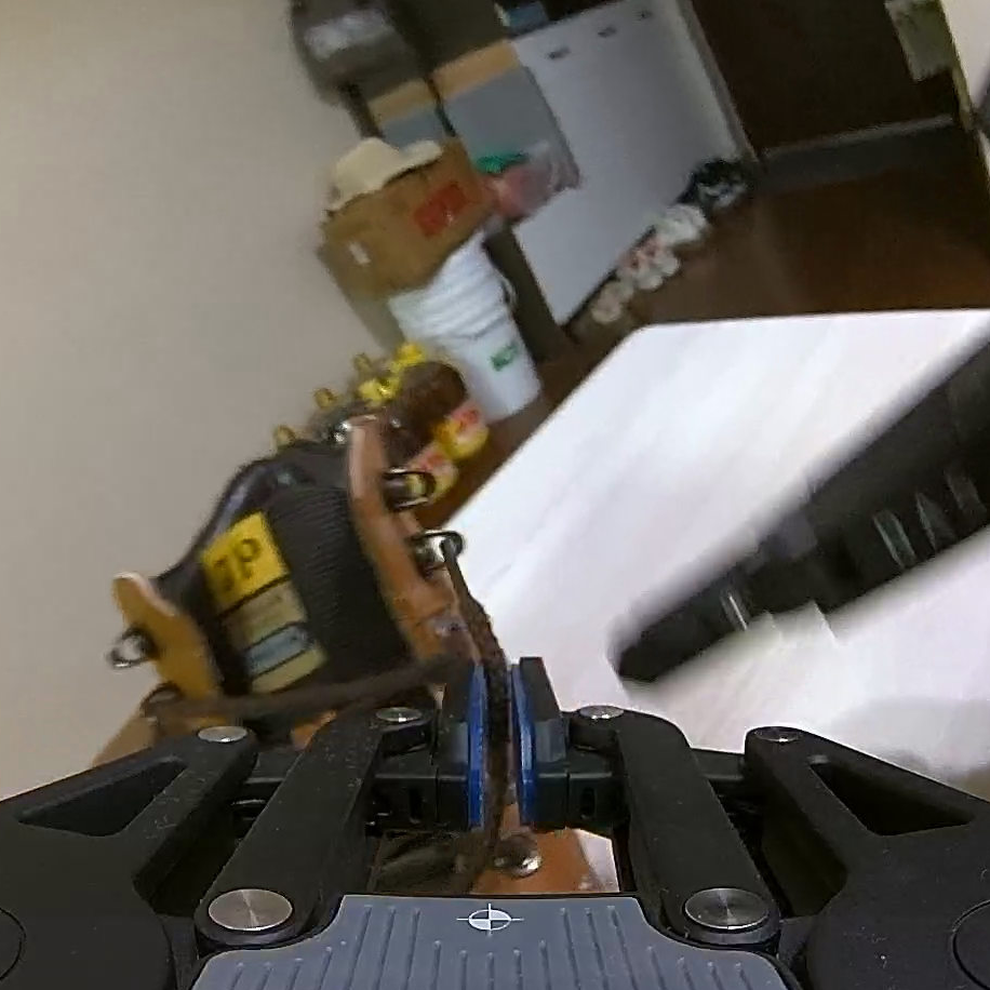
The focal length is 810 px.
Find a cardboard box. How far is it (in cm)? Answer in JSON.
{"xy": [386, 242], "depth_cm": 210.2}
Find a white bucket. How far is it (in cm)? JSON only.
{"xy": [458, 315], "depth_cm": 222.8}
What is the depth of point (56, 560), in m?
1.692
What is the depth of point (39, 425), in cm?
166.3
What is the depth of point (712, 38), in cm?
305.4
